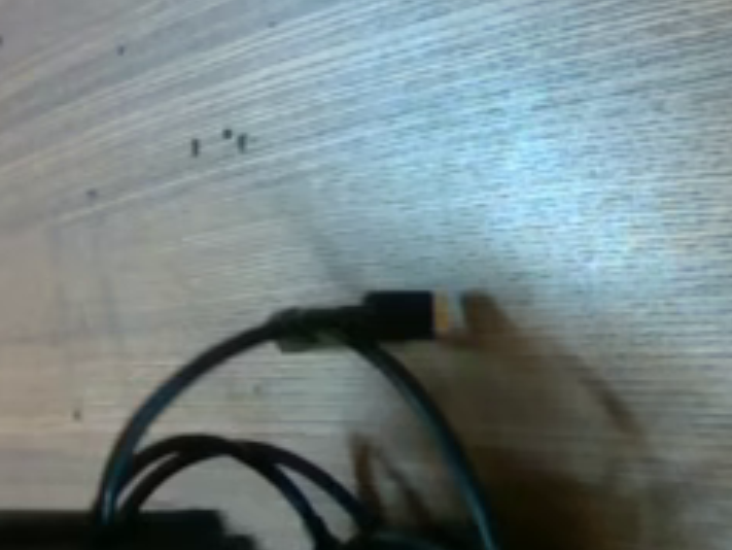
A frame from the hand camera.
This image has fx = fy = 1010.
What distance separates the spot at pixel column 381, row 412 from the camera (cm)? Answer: 34 cm or so.
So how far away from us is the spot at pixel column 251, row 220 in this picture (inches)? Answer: About 15 in from the camera.
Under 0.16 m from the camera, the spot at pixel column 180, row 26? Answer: no
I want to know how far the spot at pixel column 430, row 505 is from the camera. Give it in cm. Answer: It's 33 cm away.
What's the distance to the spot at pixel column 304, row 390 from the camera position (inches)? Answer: About 14 in.
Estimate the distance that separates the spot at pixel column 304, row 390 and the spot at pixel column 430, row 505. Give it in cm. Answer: Estimated: 7 cm.
